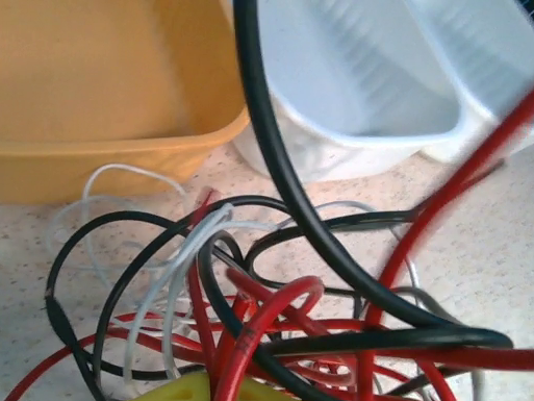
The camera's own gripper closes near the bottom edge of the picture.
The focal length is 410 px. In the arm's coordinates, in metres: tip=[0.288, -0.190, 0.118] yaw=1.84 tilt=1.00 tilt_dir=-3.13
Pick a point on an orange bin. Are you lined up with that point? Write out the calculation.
Orange bin: pixel (24, 94)
Going straight down, the gripper lands at: (215, 398)
Error right in the picture ≈ -0.078 m
Error up in the picture ≈ 0.168 m
Picture right, in the arm's axes = (cos(yaw), sin(yaw)) = (cos(1.84), sin(1.84)) = (-0.266, 0.964)
Picture up, in the arm's axes = (-sin(yaw), cos(yaw)) = (-0.964, -0.266)
Move = error right × picture right + error up × picture up = -0.078 × (-0.266, 0.964) + 0.168 × (-0.964, -0.266) = (-0.141, -0.120) m
New position = tip + move = (0.288, -0.190) + (-0.141, -0.120) = (0.147, -0.310) m
Length of the move = √((-0.141)² + (-0.120)²) = 0.185 m
Lined up (within 0.02 m)? 0.185 ≥ 0.02, so no
